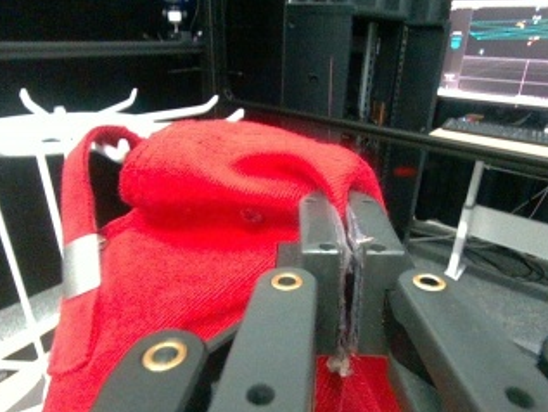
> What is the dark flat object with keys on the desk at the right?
A computer keyboard.
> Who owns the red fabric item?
The photo can't tell me who owns it.
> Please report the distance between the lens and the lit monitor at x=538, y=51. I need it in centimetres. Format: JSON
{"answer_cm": 124.5}
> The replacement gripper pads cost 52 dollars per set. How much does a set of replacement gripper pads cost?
52 dollars.
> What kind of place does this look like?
It looks like an indoor workspace or lab with dark equipment and a computer desk.
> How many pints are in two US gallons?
16 pints.
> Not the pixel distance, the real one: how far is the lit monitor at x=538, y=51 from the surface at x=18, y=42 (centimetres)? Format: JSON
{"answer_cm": 160.5}
